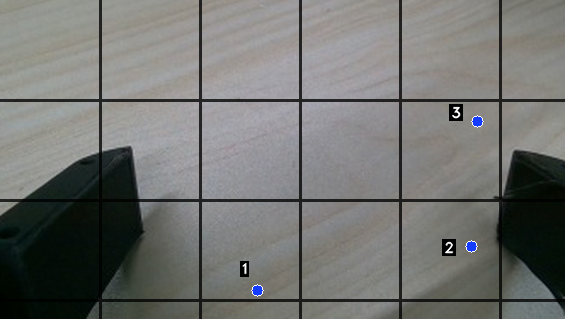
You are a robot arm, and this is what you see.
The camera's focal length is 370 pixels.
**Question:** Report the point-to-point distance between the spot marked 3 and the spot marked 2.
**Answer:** Approx. 0.039 m

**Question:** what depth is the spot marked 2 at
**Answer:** Approx. 0.098 m

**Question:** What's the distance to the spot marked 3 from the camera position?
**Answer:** Approx. 0.113 m

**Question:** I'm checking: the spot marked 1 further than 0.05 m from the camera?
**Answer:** Yes

